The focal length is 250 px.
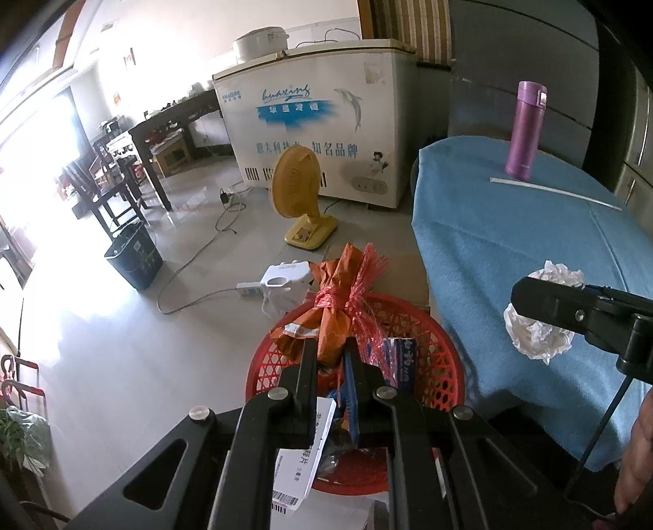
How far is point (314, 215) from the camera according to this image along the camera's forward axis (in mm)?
1218

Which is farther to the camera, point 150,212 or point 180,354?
point 150,212

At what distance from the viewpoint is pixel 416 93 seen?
1088 millimetres

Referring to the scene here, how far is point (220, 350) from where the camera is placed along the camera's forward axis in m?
0.874

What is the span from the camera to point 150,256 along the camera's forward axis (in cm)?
116.6

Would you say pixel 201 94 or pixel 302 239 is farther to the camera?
pixel 201 94

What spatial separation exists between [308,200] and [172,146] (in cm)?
248.8

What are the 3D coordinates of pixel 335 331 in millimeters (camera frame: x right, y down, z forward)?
(4, 30, 112)

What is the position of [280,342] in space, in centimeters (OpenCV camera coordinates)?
(-2.5, 4.2, 13.0)

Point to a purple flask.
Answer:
[526, 130]

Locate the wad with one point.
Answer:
(532, 331)

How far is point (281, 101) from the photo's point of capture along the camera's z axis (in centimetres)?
105.8

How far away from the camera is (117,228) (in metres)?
1.691

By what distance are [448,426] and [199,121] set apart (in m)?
3.152

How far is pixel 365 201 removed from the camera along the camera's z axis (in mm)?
1296

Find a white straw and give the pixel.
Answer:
(554, 190)

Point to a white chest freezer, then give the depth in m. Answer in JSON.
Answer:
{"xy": [319, 134], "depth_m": 1.117}

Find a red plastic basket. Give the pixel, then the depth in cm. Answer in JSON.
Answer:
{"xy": [444, 360], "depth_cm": 24.5}

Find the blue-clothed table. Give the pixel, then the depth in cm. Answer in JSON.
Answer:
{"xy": [512, 228], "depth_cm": 29.0}

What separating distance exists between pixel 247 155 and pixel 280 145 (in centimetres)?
29.3

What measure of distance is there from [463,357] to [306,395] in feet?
0.777

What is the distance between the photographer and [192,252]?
1.323m

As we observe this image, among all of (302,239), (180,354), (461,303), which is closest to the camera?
(461,303)
